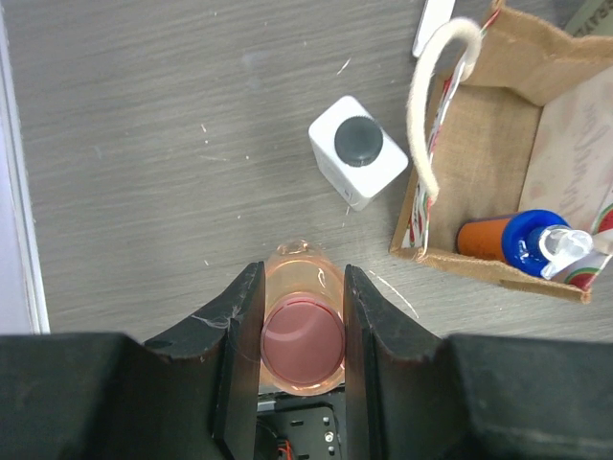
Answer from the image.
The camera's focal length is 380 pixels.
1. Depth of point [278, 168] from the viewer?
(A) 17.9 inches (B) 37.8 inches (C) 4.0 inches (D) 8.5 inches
(A)
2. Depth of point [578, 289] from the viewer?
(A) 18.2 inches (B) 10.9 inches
(B)
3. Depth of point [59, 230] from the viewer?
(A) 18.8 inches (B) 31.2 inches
(A)
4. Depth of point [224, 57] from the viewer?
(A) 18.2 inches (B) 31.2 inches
(A)
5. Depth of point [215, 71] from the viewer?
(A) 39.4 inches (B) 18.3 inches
(B)
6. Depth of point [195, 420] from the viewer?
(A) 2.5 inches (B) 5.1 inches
(A)
